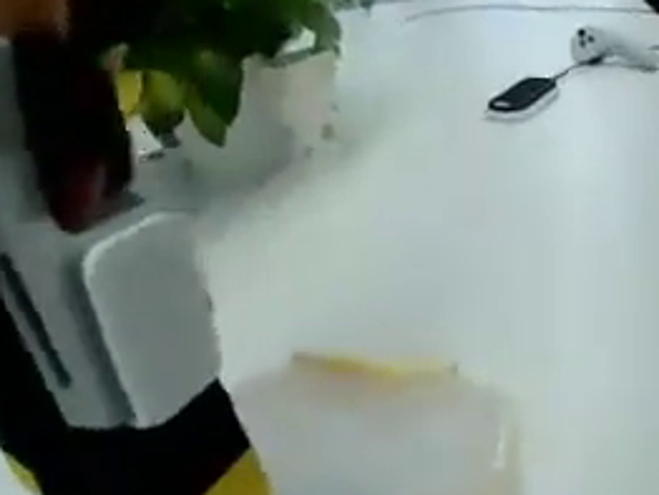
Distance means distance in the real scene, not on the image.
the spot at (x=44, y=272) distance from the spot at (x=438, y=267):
285 millimetres
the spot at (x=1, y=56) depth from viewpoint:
69 millimetres
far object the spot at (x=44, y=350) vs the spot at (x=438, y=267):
the spot at (x=438, y=267)
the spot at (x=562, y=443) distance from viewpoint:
204 millimetres
